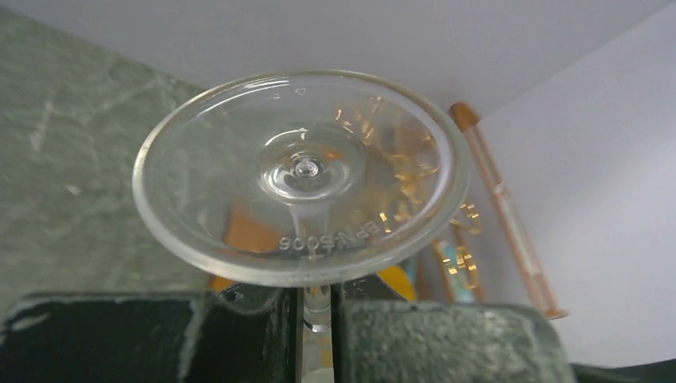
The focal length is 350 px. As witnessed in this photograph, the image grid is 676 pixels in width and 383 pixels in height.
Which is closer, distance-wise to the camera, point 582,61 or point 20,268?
point 20,268

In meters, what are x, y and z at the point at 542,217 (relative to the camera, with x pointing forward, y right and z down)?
(0.790, 0.475, 0.055)

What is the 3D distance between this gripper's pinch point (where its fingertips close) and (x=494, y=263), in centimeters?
81.5

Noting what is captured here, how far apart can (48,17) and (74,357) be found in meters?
0.687

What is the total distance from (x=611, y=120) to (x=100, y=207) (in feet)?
3.157

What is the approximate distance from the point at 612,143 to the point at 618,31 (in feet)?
0.818

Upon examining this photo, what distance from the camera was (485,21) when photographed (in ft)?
2.157

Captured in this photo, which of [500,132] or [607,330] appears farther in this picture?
[500,132]

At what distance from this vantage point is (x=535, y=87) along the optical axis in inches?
33.71

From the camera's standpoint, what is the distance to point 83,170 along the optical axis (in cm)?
45.8

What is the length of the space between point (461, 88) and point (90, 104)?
2.431 ft

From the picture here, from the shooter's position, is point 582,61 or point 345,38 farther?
point 582,61

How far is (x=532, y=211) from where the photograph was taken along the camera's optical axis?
808mm

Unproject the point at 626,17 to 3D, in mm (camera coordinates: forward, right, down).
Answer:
(713, 605, -369)

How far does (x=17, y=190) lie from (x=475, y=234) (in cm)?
89.2

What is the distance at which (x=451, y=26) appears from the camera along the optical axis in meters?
0.655

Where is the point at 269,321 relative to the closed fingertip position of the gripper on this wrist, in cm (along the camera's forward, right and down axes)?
(-10.7, -0.2, -0.2)

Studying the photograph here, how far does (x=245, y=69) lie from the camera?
662 millimetres

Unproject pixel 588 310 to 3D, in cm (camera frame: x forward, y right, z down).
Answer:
(69.9, 51.7, 24.0)

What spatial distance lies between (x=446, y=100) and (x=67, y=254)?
0.793 metres

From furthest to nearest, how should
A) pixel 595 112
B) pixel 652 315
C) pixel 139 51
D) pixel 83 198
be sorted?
pixel 595 112 → pixel 652 315 → pixel 139 51 → pixel 83 198

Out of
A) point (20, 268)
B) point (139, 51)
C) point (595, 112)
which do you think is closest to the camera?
point (20, 268)

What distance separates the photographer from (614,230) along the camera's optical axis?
0.693m

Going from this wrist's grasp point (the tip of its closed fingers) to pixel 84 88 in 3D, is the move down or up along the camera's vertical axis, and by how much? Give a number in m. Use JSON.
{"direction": "up", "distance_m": 0.174}

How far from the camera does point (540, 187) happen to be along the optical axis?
0.805 m

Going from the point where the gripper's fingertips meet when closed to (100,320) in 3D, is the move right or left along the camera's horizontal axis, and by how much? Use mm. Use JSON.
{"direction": "left", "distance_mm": 17}

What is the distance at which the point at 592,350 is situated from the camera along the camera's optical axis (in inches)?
26.90
